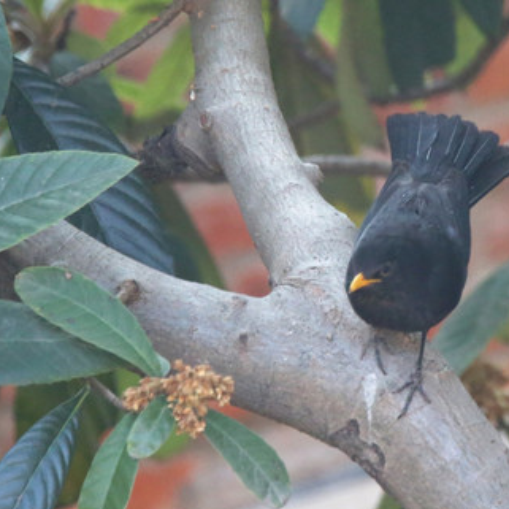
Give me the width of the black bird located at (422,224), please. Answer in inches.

Roughly 2.7 in

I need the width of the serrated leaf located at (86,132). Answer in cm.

Roughly 5.9 cm

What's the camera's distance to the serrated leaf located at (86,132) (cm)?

Roughly 113.9 cm

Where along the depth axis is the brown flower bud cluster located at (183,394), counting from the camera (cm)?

Roughly 89.4 cm

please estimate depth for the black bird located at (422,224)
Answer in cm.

Roughly 112.8 cm

